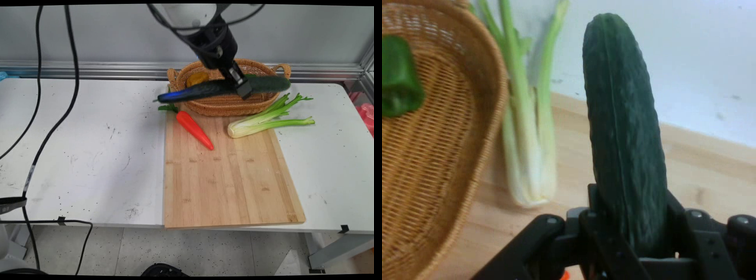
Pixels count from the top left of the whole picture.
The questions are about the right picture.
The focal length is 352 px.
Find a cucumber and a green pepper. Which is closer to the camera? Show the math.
Cucumber: pixel (625, 128), depth ~ 13.9 cm
Green pepper: pixel (400, 76), depth ~ 38.2 cm
Compare the depths: 13.9 < 38.2
Closer: cucumber
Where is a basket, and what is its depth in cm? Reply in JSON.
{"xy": [446, 175], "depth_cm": 40.7}
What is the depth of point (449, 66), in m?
0.446
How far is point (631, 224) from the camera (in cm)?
13.2
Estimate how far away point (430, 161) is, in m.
0.410
